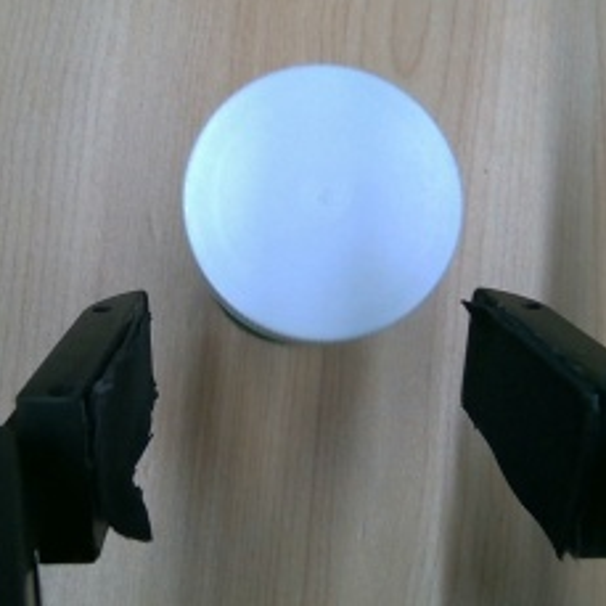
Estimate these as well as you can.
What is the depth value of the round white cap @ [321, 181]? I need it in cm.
8.0 centimeters
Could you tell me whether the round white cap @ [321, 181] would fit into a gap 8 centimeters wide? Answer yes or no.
yes
